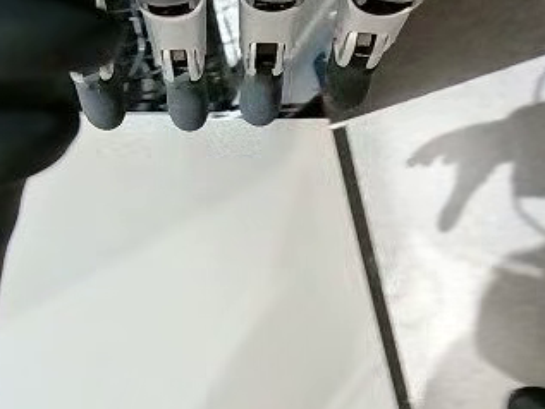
Compute the depth of pixel (449,102) in camera coordinates. Use m. Leave out the unit.
0.696
Estimate how far from the lens pixel (336,270) is. Use m. Leave out the unit.
0.643
Distance of pixel (219,267) from the lens, in m? Leave out the unit.
0.467
How far is it from pixel (248,227) over to pixel (361,392), in m? Leave out the unit.
0.254
